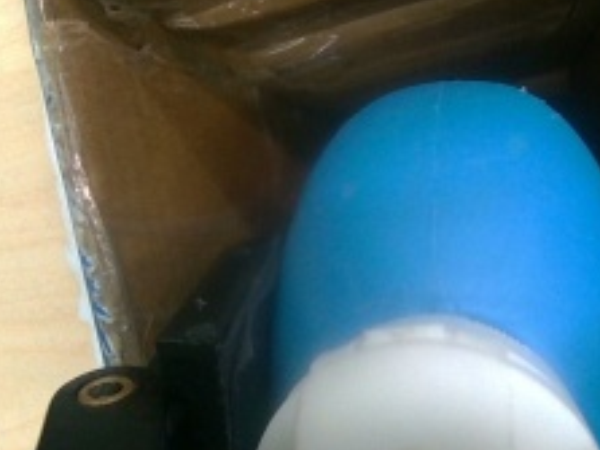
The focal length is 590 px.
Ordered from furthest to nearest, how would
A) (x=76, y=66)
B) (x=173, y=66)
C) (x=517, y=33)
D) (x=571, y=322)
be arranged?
1. (x=517, y=33)
2. (x=173, y=66)
3. (x=76, y=66)
4. (x=571, y=322)

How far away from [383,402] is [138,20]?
84 millimetres

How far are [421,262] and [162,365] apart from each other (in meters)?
0.035

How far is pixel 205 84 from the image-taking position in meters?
0.130

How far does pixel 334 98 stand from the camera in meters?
0.178

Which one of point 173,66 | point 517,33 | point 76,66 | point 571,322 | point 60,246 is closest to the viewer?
point 571,322

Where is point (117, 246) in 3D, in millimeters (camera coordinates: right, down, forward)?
(-27, 3, 92)

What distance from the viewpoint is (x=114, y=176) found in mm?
95

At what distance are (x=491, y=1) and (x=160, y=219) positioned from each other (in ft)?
0.295

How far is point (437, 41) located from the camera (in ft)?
0.499

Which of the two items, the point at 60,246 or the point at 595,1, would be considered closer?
the point at 595,1

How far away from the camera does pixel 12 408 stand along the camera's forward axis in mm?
327

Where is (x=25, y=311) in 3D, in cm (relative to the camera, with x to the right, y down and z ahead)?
(-13.9, 4.4, 32.0)

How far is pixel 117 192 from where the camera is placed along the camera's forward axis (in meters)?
0.095

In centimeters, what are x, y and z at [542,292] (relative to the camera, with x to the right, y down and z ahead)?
(3.2, 0.9, 7.3)

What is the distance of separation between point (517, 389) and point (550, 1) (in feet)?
0.364

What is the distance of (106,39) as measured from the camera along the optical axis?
10.2 centimetres

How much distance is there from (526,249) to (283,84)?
10.1 centimetres

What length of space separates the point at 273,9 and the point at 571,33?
0.090 meters

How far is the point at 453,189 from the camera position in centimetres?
8.0

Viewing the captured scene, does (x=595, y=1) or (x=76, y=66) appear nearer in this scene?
(x=76, y=66)

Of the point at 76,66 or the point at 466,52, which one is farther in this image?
the point at 466,52

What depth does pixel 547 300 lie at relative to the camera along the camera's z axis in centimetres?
7.2
